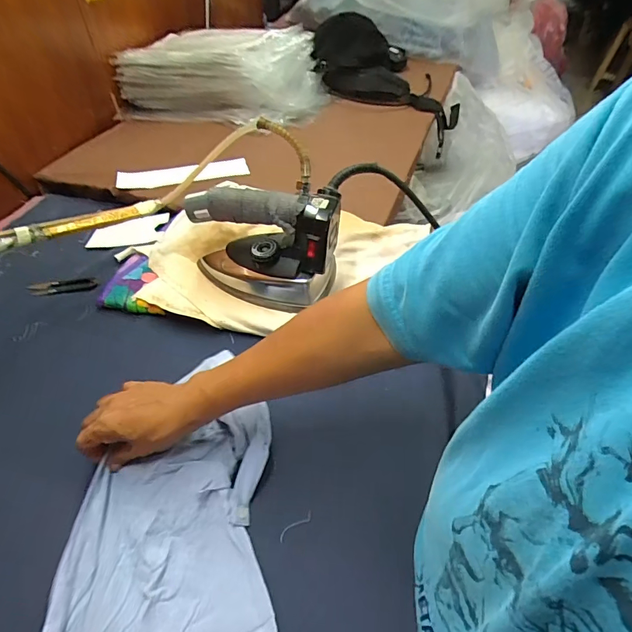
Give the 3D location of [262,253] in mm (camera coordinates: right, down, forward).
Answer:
(-66, -77, 517)

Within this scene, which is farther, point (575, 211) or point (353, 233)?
point (353, 233)

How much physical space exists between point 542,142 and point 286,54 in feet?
3.36

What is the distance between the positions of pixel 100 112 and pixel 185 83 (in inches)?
8.71

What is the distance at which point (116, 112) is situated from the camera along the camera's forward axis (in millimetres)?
996

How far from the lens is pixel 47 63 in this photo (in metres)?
0.80

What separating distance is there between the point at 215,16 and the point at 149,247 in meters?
0.93

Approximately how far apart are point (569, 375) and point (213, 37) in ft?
3.75

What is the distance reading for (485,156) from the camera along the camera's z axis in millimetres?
1043

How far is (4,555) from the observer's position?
16.36 inches

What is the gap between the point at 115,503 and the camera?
0.40 meters

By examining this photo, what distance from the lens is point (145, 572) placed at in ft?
1.18

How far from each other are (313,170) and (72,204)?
0.55 m

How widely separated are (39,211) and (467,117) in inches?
37.87

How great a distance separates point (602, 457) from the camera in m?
0.16

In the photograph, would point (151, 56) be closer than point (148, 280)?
No

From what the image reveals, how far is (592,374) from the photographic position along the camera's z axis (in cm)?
17.6

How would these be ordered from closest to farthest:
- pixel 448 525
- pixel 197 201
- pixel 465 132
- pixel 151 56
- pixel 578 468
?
pixel 578 468 → pixel 448 525 → pixel 197 201 → pixel 151 56 → pixel 465 132

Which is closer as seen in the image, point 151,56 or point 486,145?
point 151,56

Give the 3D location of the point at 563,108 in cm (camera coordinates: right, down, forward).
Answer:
(86.7, -72.8, 146.8)

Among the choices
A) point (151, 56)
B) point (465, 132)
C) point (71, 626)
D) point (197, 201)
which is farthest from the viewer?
point (465, 132)

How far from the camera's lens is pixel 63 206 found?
76.6cm

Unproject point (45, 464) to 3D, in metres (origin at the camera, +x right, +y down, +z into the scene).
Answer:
(-0.308, 0.169, 0.476)
